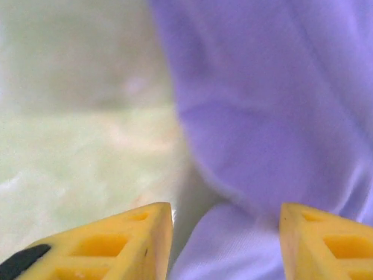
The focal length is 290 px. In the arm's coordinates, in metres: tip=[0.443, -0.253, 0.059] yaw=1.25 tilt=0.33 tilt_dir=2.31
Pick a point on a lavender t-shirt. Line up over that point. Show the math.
Lavender t-shirt: at (304, 77)
Going straight down, the gripper lands at: (213, 158)
Offset right in the image ≈ 0.040 m
Offset up in the image ≈ 0.035 m
Image right, in the arm's axes = (cos(yaw), sin(yaw)) = (cos(1.25), sin(1.25)) = (0.315, 0.949)
Image up, in the arm's axes = (-sin(yaw), cos(yaw)) = (-0.949, 0.315)
Move = offset right × image right + offset up × image up = 0.040 × (0.315, 0.949) + 0.035 × (-0.949, 0.315) = (-0.021, 0.049) m
Target = tip + move = (0.443, -0.253) + (-0.021, 0.049) = (0.422, -0.204) m
Length of the move = √((-0.021)² + 0.049²) = 0.053 m
Lined up already (within 0.02 m)? 0.053 ≥ 0.02, so no
